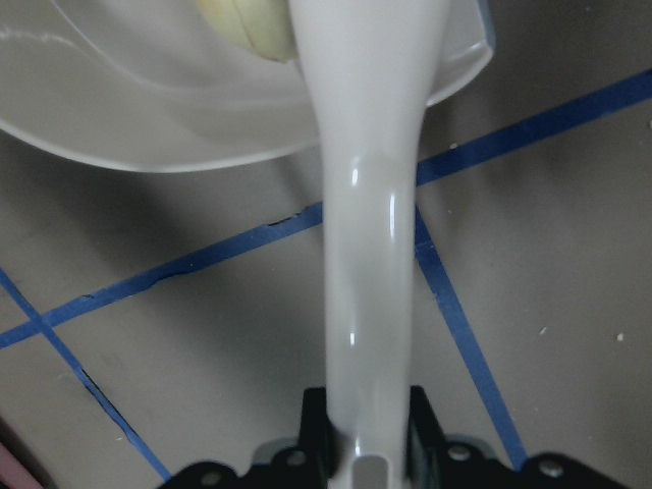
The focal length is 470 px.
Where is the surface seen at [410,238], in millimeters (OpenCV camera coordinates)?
(21, -2, 120)

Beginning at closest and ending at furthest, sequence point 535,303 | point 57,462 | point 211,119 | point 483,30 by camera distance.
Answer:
point 483,30, point 211,119, point 535,303, point 57,462

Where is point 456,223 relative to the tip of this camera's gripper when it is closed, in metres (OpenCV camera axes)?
(0.043, -0.067, 0.040)

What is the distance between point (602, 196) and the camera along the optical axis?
7.18 inches

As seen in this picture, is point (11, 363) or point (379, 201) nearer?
point (379, 201)

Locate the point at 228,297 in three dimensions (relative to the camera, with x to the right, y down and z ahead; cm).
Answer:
(-5.1, 2.7, 24.7)

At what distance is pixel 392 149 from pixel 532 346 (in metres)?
0.152

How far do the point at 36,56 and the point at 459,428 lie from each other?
10.15 inches

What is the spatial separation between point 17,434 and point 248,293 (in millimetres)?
251

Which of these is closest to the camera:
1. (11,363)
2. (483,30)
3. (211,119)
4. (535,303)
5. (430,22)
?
(430,22)

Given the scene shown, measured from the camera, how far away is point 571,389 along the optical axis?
22.7 cm

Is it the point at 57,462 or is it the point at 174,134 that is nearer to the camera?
the point at 174,134

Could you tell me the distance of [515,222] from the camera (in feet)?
0.639

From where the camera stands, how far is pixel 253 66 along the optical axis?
0.184m

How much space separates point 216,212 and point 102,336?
0.402 feet

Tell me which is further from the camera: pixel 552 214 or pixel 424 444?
pixel 552 214

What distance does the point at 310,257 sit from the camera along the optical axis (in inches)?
8.82

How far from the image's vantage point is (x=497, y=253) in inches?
7.98

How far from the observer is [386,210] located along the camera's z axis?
0.377 ft

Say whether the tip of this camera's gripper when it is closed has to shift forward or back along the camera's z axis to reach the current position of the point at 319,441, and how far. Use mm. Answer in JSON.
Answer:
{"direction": "back", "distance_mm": 37}

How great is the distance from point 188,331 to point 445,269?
0.476ft

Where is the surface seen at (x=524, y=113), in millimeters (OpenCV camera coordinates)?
(73, -49, 175)

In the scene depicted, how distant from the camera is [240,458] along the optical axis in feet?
1.007

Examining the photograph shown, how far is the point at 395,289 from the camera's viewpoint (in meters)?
0.120

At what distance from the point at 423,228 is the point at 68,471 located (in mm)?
339

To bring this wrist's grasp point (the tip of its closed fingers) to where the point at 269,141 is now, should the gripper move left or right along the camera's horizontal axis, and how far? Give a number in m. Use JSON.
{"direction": "left", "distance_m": 0.033}

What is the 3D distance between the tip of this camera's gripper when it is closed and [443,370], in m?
0.090
